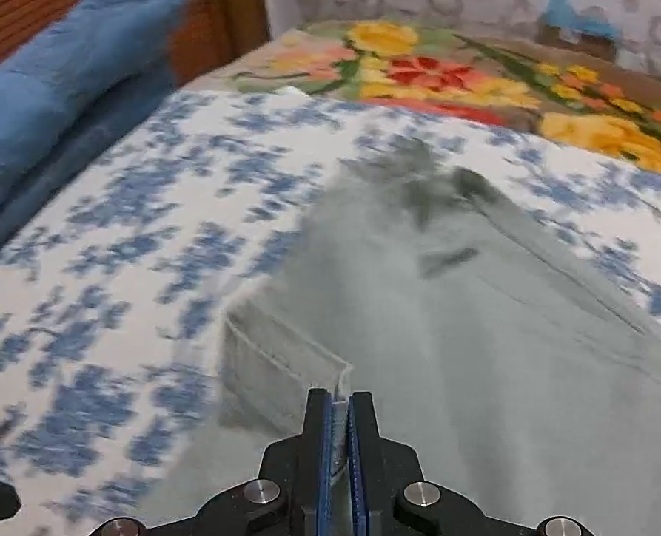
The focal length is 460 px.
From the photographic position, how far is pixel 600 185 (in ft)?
0.807

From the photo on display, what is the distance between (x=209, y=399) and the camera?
182mm

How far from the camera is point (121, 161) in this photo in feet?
1.092

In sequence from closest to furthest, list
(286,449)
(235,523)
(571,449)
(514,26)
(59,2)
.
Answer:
1. (235,523)
2. (286,449)
3. (571,449)
4. (59,2)
5. (514,26)

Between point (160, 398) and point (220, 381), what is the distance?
1.18 inches

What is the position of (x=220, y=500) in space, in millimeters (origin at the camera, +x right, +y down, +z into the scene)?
(-20, 42, 74)

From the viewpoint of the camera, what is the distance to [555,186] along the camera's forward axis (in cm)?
24.8

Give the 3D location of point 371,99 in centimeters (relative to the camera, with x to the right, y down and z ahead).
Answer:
(8.8, -36.4, 93.4)

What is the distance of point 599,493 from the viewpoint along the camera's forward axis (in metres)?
0.132

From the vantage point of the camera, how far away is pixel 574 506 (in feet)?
0.431

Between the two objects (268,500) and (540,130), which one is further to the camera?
(540,130)

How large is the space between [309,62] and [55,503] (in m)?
1.110

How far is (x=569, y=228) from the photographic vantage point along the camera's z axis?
22.4 cm

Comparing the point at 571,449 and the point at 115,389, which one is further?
the point at 115,389

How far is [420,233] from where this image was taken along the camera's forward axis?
8.62 inches

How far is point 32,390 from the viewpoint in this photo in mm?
194

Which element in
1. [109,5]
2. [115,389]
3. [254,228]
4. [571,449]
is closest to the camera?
[571,449]

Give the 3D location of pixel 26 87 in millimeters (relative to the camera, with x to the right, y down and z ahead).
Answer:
(-225, -136, 264)

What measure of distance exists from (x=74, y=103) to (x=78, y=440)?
249mm

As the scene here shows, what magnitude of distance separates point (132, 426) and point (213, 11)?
1292 millimetres

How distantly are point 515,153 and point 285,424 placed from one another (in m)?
0.223

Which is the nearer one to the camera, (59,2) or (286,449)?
(286,449)

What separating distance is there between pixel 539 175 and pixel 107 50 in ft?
1.076
